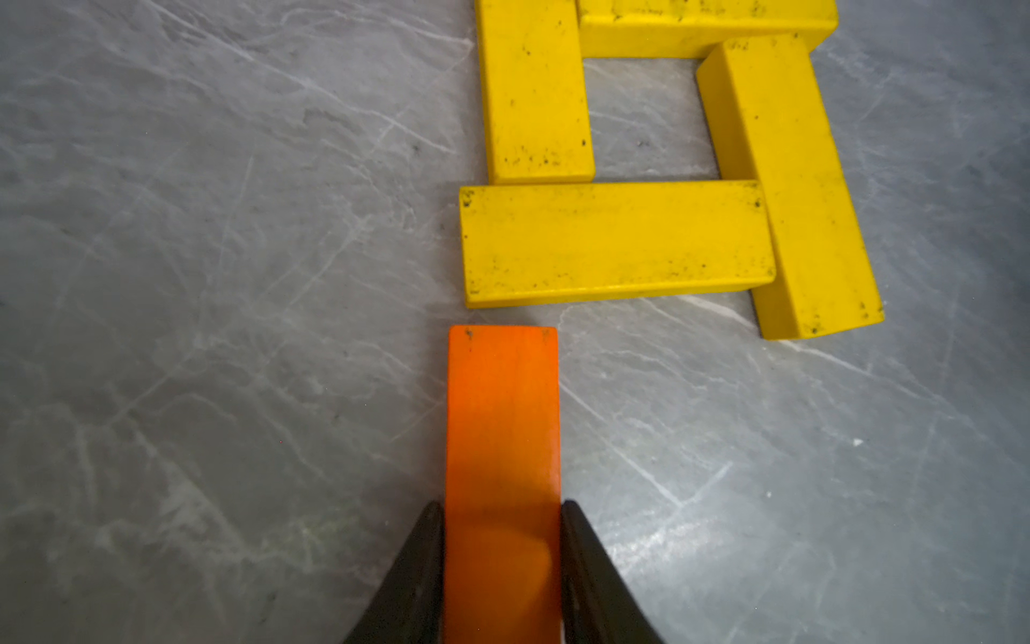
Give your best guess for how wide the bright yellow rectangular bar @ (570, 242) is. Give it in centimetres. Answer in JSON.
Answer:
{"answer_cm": 3.1}
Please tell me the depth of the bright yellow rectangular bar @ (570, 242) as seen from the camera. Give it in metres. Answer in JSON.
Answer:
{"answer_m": 0.099}
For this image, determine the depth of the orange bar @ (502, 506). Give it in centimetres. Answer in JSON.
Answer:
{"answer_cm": 8.9}
